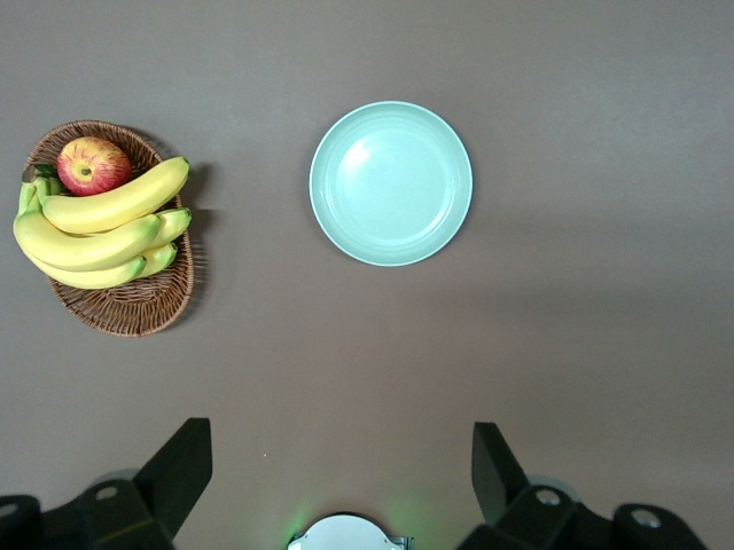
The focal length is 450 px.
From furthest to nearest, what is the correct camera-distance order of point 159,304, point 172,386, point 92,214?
1. point 172,386
2. point 159,304
3. point 92,214

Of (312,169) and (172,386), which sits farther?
(172,386)

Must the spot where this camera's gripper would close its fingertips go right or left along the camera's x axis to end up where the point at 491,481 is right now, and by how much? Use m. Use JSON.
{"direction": "right", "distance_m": 0.045}

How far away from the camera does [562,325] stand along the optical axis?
0.603 m

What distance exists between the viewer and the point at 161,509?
0.379ft

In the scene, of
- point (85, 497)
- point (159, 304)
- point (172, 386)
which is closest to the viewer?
point (85, 497)

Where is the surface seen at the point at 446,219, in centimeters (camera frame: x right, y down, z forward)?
(9.6, -7.6, 56.0)

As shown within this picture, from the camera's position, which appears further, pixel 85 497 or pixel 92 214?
pixel 92 214

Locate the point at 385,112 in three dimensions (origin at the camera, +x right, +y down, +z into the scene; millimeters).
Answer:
(18, -200, 532)

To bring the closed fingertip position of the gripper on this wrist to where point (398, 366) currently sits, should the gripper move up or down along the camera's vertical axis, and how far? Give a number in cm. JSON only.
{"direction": "down", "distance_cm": 6.0}

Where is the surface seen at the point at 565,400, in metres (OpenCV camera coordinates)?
(0.279, 0.172, 0.631)

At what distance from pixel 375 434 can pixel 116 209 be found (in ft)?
1.501

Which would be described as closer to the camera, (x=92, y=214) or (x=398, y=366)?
(x=92, y=214)

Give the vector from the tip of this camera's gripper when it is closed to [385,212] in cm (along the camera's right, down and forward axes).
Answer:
(3.0, -14.9, 40.7)

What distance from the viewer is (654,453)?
2.122ft

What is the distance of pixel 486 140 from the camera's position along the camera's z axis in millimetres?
547

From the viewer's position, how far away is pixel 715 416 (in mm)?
629

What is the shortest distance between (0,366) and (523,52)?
844 mm

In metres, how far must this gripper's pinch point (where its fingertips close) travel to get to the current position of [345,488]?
0.585

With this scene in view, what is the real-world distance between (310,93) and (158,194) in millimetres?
217

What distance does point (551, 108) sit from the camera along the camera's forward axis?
1.754 feet

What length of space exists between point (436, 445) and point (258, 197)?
0.436 meters

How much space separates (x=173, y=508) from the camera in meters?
0.123

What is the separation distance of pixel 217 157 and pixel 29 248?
23.8 centimetres

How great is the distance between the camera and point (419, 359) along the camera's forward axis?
624 mm

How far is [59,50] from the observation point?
0.540 meters

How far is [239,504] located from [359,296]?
1.317 ft
